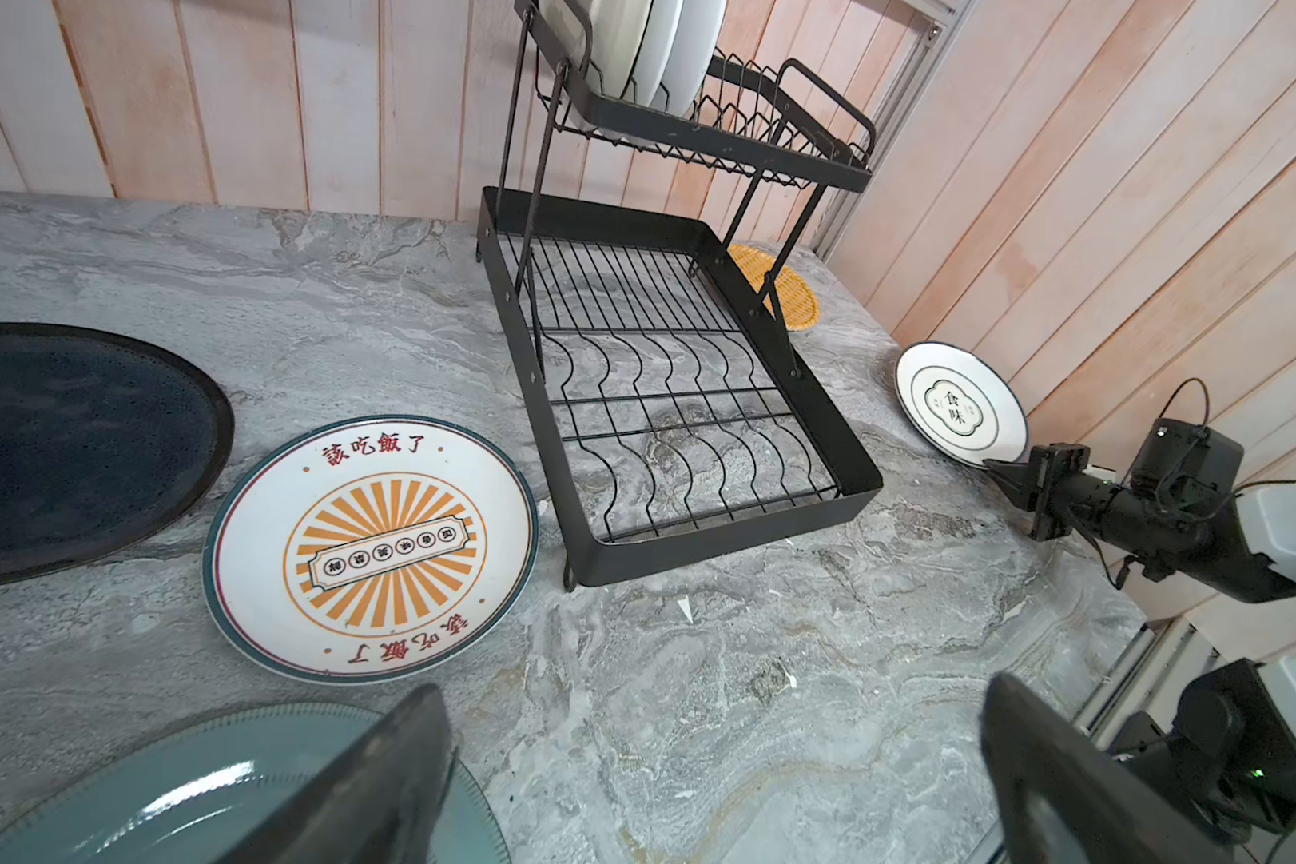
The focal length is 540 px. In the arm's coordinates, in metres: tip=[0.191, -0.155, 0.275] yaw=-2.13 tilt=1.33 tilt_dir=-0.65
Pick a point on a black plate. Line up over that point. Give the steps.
Black plate: pixel (98, 428)
Spot straight below the gripper: below the picture
Gap right in the picture ~ -0.300 m
Gap up in the picture ~ 0.200 m
Picture right, in the arm's axes = (cos(yaw), sin(yaw)) = (cos(-2.13), sin(-2.13)) = (-0.531, -0.848)
Picture up, in the arm's axes = (-sin(yaw), cos(yaw)) = (0.848, -0.531)
Move = gap right * picture right + gap up * picture up = -0.300 * (-0.531, -0.848) + 0.200 * (0.848, -0.531) = (0.329, 0.148) m
Target = tip + move = (0.191, -0.155) + (0.329, 0.148) = (0.520, -0.007) m
Distance to move = sqrt(0.329**2 + 0.148**2) = 0.361 m
Lined up to begin with (within 0.02 m)? 0.361 >= 0.02, so no
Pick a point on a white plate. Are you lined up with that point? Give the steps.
White plate: pixel (370, 554)
Spot straight below the gripper: below the picture
Gap right in the picture ~ -0.132 m
Gap up in the picture ~ 0.163 m
Picture right, in the arm's axes = (cos(yaw), sin(yaw)) = (cos(-2.13), sin(-2.13)) = (-0.531, -0.848)
Picture up, in the arm's axes = (-sin(yaw), cos(yaw)) = (0.848, -0.531)
Move = gap right * picture right + gap up * picture up = -0.132 * (-0.531, -0.848) + 0.163 * (0.848, -0.531) = (0.208, 0.025) m
Target = tip + move = (0.191, -0.155) + (0.208, 0.025) = (0.399, -0.130) m
Distance to move = sqrt(0.208**2 + 0.025**2) = 0.209 m
Lined up (within 0.02 m)? 0.209 >= 0.02, so no
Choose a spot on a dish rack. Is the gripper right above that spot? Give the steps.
Dish rack: pixel (700, 451)
Spot straight below the gripper: below the picture
Gap right in the picture ~ 0.091 m
Gap up in the picture ~ 0.326 m
Picture right, in the arm's axes = (cos(yaw), sin(yaw)) = (cos(-2.13), sin(-2.13)) = (-0.531, -0.848)
Picture up, in the arm's axes = (-sin(yaw), cos(yaw)) = (0.848, -0.531)
Move = gap right * picture right + gap up * picture up = 0.091 * (-0.531, -0.848) + 0.326 * (0.848, -0.531) = (0.228, -0.250) m
Target = tip + move = (0.191, -0.155) + (0.228, -0.250) = (0.419, -0.405) m
Distance to move = sqrt(0.228**2 + (-0.250)**2) = 0.338 m
Lined up (within 0.02 m)? 0.338 >= 0.02, so no
